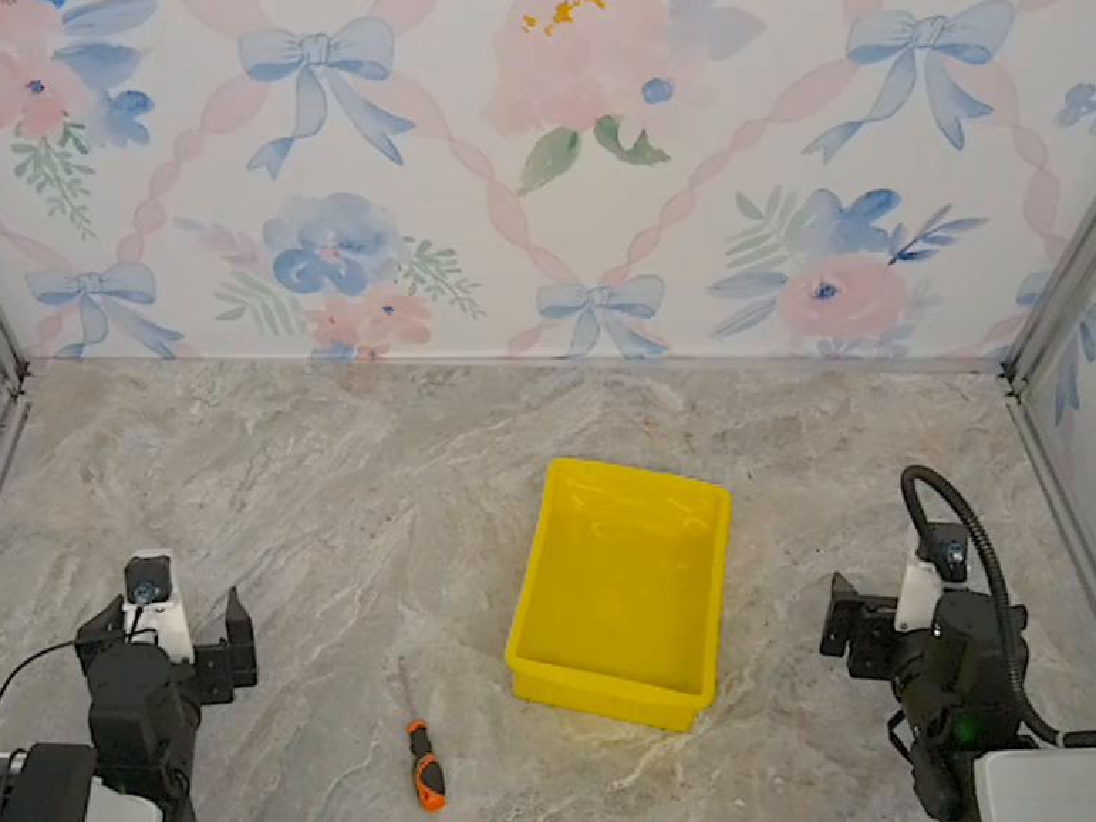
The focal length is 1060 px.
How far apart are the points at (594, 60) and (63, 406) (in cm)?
67.8
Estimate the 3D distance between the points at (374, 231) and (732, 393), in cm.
44.1
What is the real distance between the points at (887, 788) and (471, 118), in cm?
72.1
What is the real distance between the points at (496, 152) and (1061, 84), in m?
0.531
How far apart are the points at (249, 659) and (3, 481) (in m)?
0.429
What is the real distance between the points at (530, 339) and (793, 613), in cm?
43.9
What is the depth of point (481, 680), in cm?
98.1
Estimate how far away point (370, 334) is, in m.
1.234
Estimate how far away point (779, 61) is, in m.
0.979
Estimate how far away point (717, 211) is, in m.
1.107
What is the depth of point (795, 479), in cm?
112.4
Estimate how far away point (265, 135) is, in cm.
103.5
